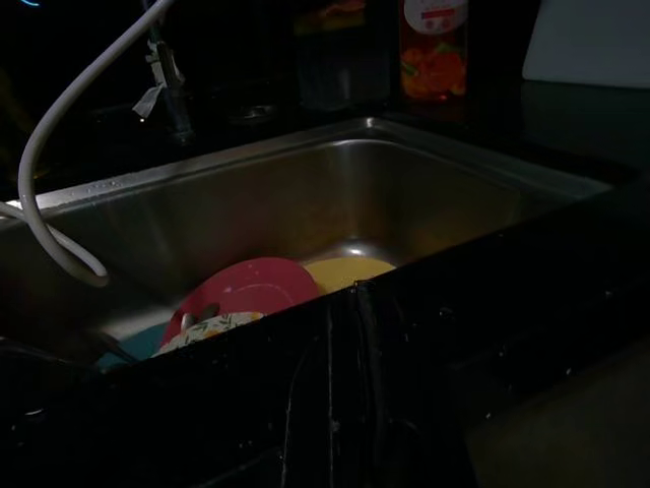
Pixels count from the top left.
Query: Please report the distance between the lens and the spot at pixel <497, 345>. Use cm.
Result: Close to 16.1 cm.
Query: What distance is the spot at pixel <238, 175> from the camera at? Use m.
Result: That's 0.545 m.
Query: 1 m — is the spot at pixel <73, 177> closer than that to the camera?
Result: Yes
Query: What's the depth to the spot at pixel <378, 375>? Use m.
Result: Approximately 0.074 m.
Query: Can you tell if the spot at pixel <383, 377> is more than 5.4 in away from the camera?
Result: No
